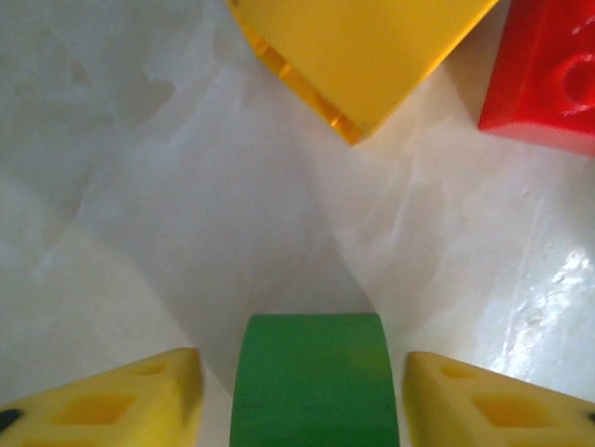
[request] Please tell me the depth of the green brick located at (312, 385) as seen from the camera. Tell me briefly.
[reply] The green brick located at (312, 385) sits about 8.2 cm away.
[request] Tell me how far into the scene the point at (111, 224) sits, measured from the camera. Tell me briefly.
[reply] It's 10.2 cm away.
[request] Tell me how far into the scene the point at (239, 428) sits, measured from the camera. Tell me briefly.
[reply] Depth: 7.7 cm.
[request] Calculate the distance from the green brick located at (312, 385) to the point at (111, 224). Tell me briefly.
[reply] Around 6.2 cm.
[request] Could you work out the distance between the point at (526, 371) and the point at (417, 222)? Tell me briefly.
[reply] Approximately 4.6 cm.
